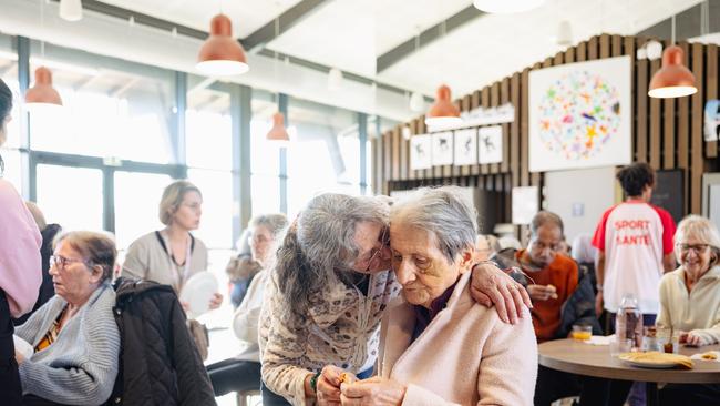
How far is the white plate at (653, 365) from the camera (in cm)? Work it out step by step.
Endpoints: (622, 362), (678, 365)
Actual size ≈ 23.6 cm
Apparent size = √((678 - 622)² + (365 - 362)²) = 56 px
Focal length ≈ 640 px
Depth = focal length · actual size / apparent size = 640 · 23.6 / 56 = 269.7 cm
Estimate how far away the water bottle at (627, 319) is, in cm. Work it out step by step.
Endpoints: (629, 294), (629, 351)
Actual size ≈ 27.8 cm
Apparent size = 351 - 294 = 57 px
Depth = focal length · actual size / apparent size = 640 · 27.8 / 57 = 312.1 cm
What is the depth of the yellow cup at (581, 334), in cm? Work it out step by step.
Endpoints: (570, 333), (592, 333)
Actual size ≈ 12.4 cm
Apparent size = 592 - 570 = 22 px
Depth = focal length · actual size / apparent size = 640 · 12.4 / 22 = 360.7 cm
